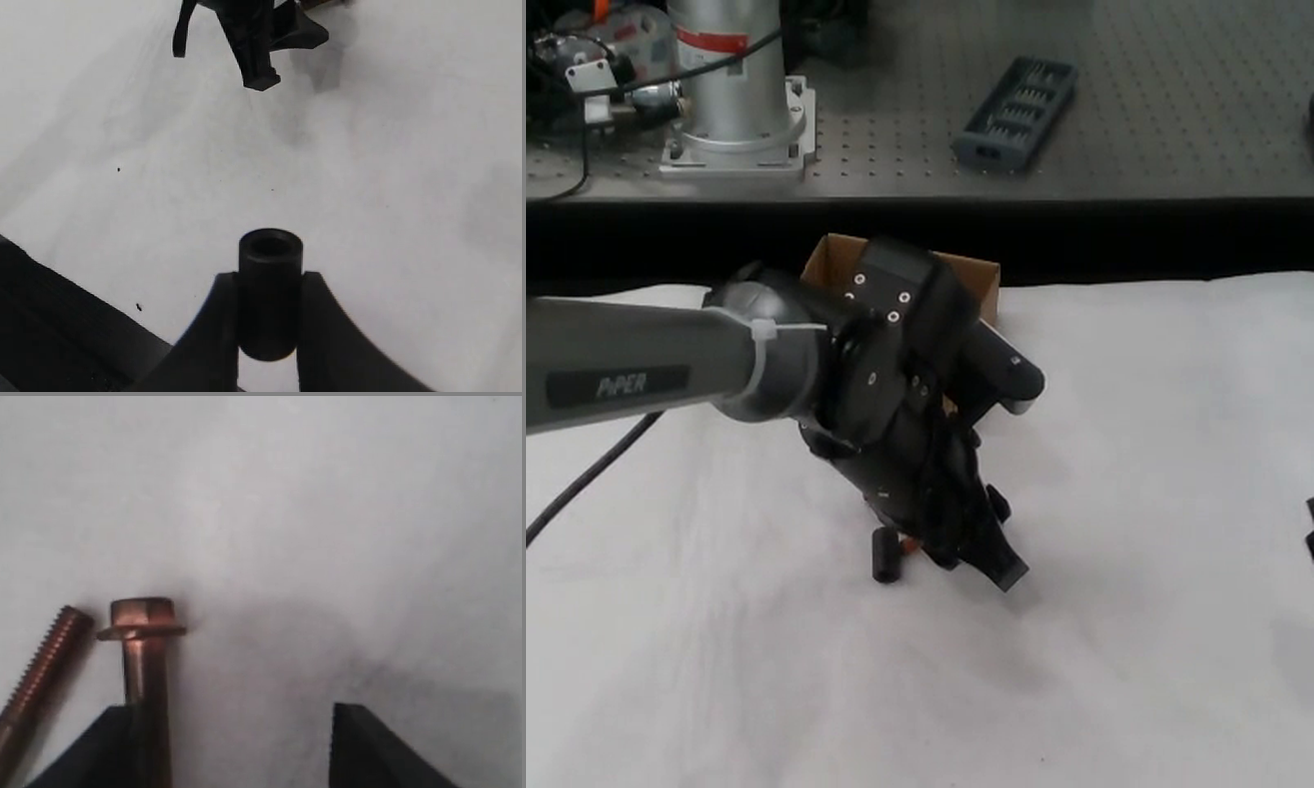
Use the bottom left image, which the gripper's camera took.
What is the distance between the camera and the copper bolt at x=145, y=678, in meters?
About 0.126 m from the camera.
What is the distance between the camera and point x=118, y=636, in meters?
About 0.125 m from the camera.
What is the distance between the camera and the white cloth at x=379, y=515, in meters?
About 0.146 m from the camera.
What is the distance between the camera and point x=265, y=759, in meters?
About 0.137 m from the camera.
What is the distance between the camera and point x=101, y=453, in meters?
About 0.146 m from the camera.
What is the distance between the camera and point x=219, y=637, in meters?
About 0.141 m from the camera.
